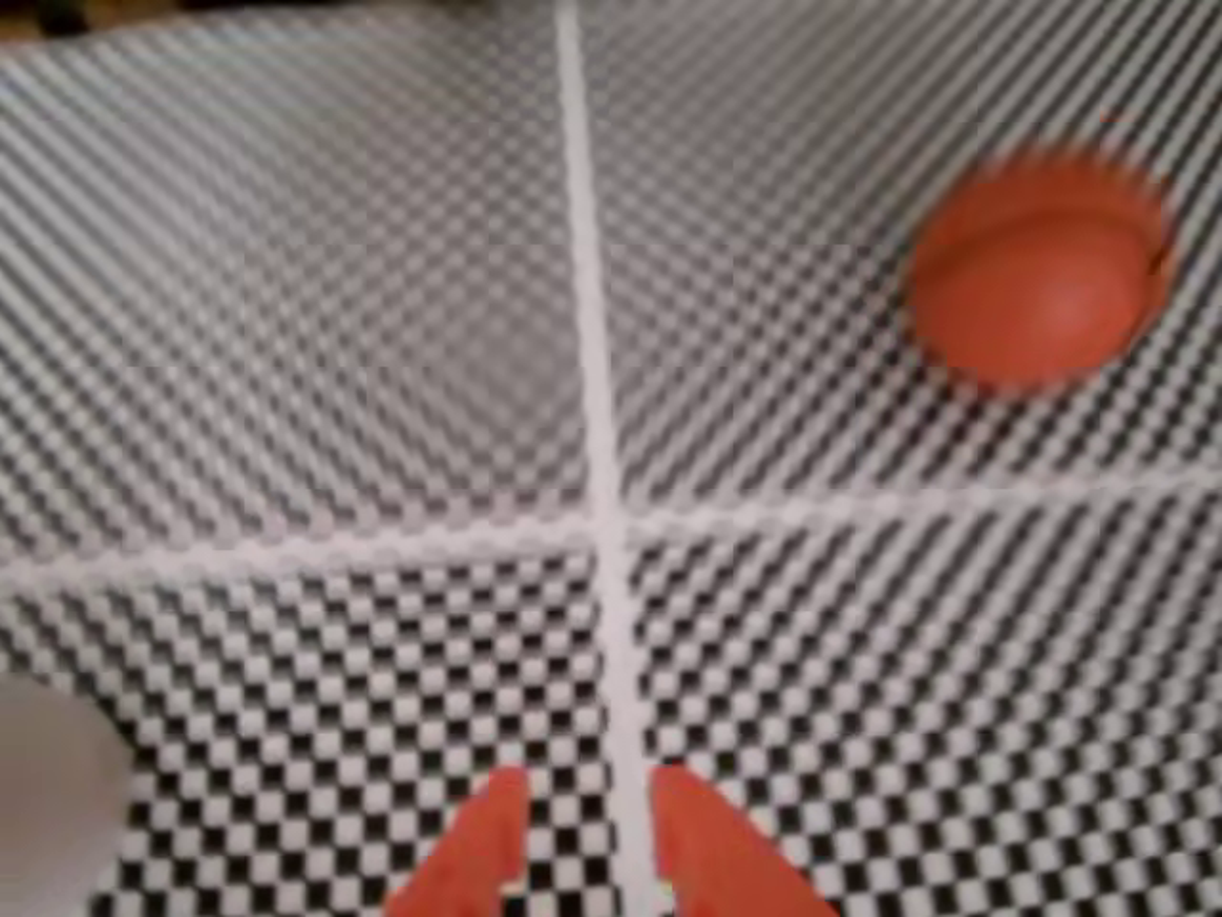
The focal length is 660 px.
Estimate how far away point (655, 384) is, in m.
0.205
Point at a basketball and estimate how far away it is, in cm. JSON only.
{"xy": [1032, 277], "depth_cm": 16.7}
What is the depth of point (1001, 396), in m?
0.206
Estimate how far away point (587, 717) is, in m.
0.173
